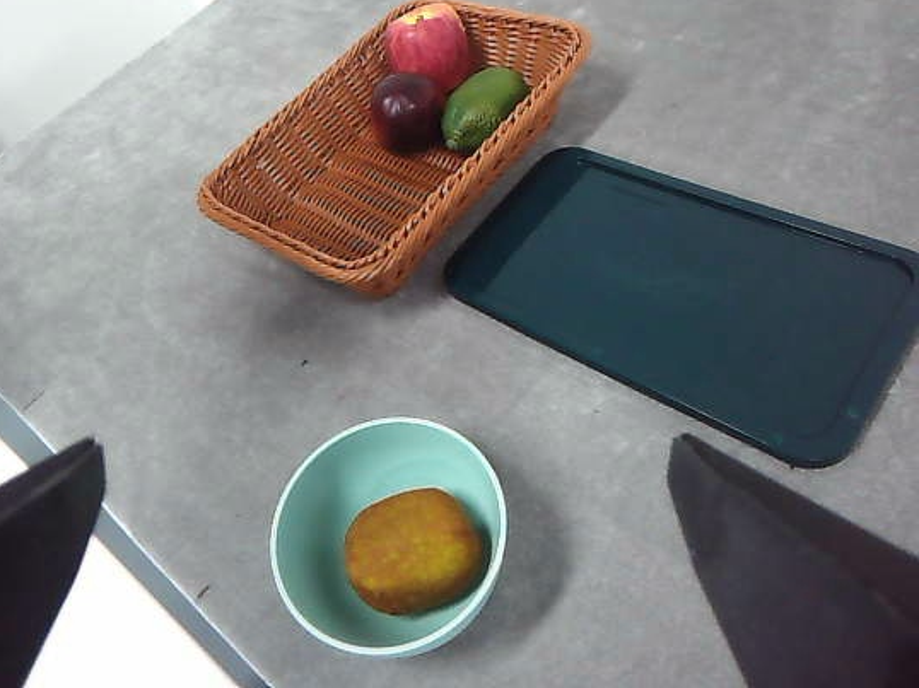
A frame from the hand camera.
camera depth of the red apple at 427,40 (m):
0.618
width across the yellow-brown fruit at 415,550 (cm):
7.0
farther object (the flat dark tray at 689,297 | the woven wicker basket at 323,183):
woven wicker basket
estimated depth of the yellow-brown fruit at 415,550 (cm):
38.4
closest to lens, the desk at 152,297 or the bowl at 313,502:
bowl
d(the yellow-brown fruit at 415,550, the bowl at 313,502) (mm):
62
